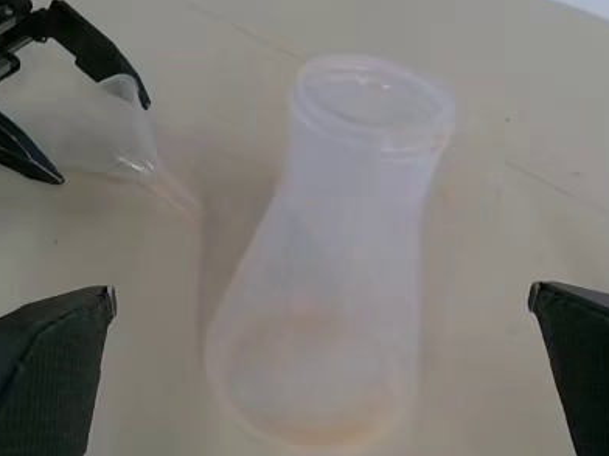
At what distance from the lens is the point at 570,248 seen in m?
0.352

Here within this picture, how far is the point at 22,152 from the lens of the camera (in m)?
0.296

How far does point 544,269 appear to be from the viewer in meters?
0.332

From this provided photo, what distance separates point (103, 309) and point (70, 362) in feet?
0.063

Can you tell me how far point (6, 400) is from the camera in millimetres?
62

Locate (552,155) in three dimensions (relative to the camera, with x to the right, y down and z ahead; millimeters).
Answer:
(173, -50, 434)

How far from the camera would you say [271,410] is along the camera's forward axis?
239 mm

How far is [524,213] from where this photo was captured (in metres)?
0.373

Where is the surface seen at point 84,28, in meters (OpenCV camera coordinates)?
(-0.116, -0.105, 0.329)

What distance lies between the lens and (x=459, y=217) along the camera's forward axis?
0.357m

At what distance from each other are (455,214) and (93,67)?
219mm

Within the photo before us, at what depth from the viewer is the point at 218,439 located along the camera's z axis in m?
0.226

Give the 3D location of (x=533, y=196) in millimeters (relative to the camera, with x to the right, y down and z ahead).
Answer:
(144, -20, 389)

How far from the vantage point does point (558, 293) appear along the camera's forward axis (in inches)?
3.66

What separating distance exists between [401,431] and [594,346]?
165 millimetres
